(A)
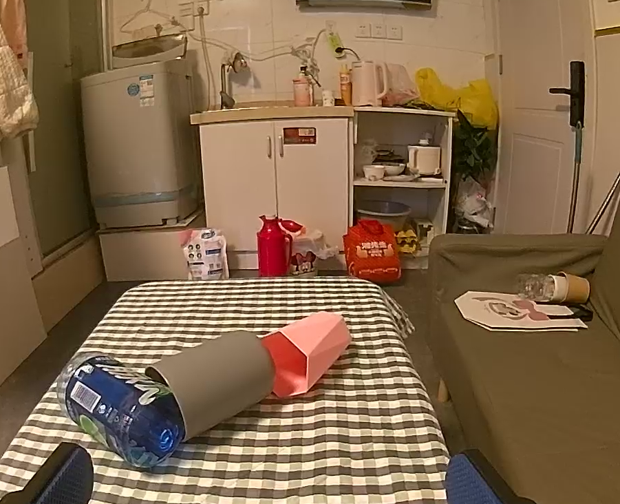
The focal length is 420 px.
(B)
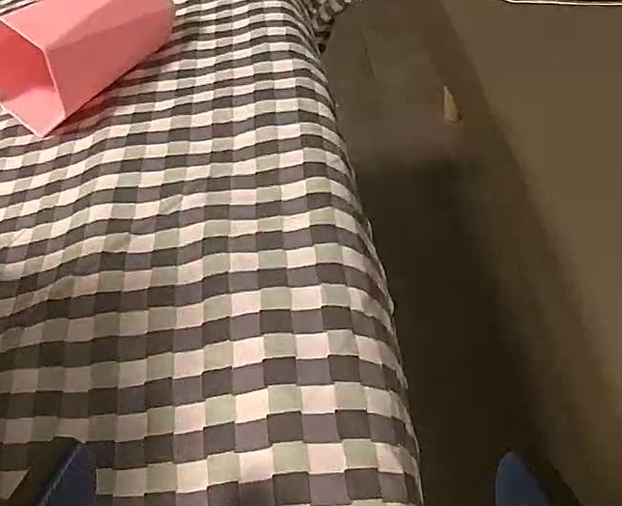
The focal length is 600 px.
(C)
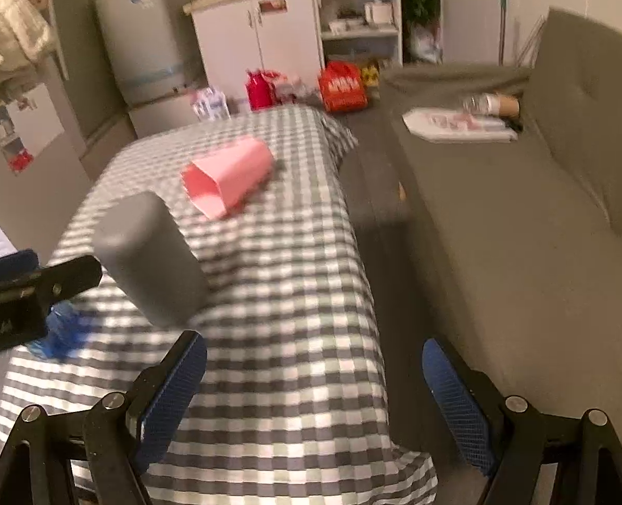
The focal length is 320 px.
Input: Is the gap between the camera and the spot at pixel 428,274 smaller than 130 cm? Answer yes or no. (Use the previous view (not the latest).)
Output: yes
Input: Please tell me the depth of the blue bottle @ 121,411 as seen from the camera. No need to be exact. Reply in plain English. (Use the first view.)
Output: Looking through the camera, the blue bottle @ 121,411 is about 28 cm away.
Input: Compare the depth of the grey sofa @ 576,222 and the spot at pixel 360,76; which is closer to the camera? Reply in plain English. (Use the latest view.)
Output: Between the grey sofa @ 576,222 and the spot at pixel 360,76, the one closer to the camera is the grey sofa @ 576,222.
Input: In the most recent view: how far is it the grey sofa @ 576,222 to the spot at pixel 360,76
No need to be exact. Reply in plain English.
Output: Measured in 3D, the distance from the grey sofa @ 576,222 to the spot at pixel 360,76 is 145 cm.
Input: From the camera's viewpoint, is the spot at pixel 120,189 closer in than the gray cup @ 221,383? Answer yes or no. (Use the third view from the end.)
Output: no
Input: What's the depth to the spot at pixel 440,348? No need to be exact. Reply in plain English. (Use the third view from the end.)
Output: The camera depth at the spot at pixel 440,348 is 103 cm.
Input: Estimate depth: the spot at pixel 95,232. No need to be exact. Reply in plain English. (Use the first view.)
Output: In camera coordinates, the spot at pixel 95,232 has a depth of 202 cm.
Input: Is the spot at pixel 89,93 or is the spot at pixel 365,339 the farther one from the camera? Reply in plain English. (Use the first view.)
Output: Of the two, the spot at pixel 89,93 and the spot at pixel 365,339, the farther is the spot at pixel 89,93.
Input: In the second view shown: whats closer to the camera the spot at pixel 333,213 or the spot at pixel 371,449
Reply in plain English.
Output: Between the spot at pixel 333,213 and the spot at pixel 371,449, the one closer to the camera is the spot at pixel 371,449.
